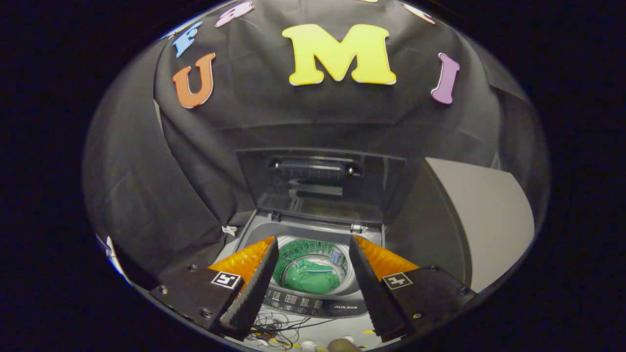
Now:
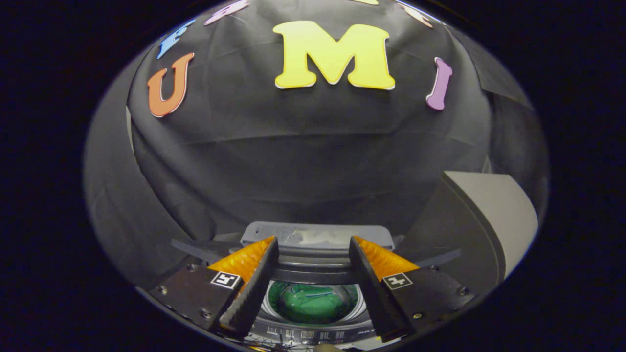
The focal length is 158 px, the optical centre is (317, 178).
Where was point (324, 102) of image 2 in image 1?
[332, 96]
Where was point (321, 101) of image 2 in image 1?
[329, 95]
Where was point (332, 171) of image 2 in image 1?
[341, 139]
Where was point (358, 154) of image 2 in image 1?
[358, 127]
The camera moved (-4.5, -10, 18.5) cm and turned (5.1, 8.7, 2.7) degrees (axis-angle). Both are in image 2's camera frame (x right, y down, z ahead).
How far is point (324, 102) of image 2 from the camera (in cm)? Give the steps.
In image 1: (332, 96)
Lens distortion: too large to triangulate
Estimated depth ≈ 30.4 cm
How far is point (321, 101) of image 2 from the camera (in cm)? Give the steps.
In image 1: (329, 95)
Lens distortion: too large to triangulate
Estimated depth ≈ 30.2 cm
